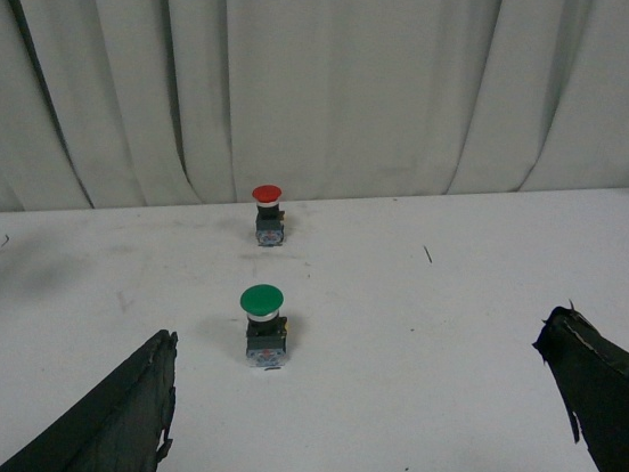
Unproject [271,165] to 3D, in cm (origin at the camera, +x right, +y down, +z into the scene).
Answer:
(-6.4, -10.5, 67.7)

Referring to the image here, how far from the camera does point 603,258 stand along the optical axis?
577 mm

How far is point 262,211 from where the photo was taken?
589 mm

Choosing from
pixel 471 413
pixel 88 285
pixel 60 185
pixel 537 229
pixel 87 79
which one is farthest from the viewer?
pixel 60 185

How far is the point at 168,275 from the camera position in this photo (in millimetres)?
563

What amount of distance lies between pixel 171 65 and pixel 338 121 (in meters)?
0.23

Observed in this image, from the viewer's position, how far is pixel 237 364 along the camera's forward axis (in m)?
0.44

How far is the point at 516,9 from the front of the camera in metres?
0.54

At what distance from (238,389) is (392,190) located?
41.9 centimetres

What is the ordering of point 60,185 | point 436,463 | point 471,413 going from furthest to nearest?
point 60,185 → point 471,413 → point 436,463

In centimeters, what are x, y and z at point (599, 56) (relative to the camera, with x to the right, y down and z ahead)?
(36.5, -23.0, 57.9)

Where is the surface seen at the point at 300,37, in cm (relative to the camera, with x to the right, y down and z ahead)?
(-1.8, -24.9, 56.2)

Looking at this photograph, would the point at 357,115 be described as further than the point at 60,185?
No

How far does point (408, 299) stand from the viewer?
51.6cm

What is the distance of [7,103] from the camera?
59.4cm

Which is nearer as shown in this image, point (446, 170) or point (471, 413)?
point (471, 413)

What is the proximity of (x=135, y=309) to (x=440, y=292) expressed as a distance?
349mm

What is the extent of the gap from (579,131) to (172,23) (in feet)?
1.88

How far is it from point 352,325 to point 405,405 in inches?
4.23

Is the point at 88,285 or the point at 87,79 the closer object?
the point at 88,285

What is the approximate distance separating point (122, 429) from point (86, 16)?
0.61m

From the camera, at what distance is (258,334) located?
1.349 ft

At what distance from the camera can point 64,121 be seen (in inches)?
24.10
